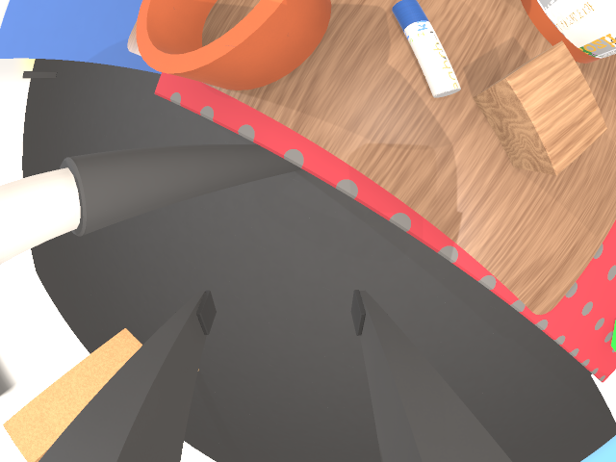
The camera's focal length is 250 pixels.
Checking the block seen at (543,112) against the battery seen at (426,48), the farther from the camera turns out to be the battery.
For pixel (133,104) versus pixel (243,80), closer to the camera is pixel (243,80).
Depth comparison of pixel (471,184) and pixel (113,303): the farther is pixel (113,303).
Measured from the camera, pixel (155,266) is 131 cm away.
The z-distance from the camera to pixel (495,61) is 8 cm.
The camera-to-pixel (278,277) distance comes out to 106 cm.
